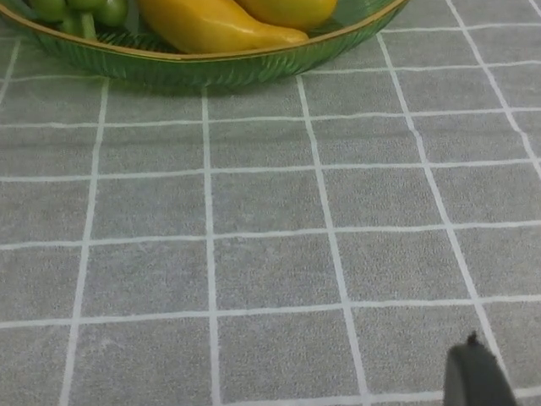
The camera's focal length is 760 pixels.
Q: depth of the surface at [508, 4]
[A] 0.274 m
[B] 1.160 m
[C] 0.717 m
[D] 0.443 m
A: D
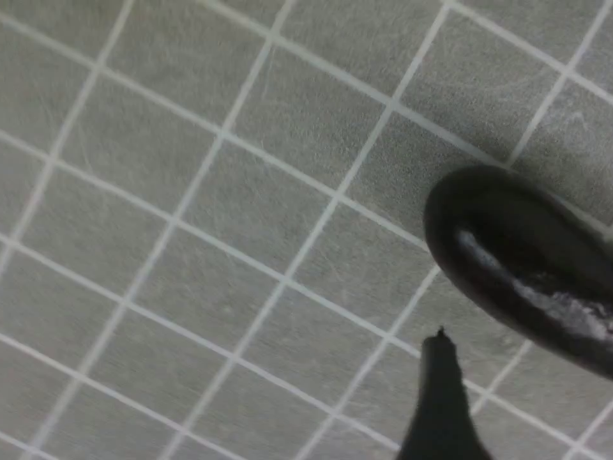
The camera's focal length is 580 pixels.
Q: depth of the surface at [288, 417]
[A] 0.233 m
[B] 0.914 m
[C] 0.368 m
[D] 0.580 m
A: A
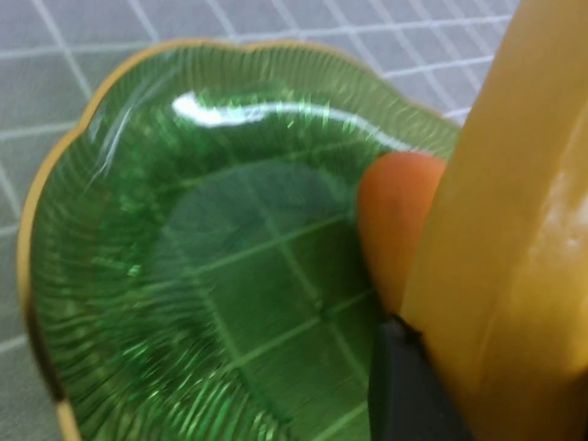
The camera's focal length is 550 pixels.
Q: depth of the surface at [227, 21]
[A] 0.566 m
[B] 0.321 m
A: B
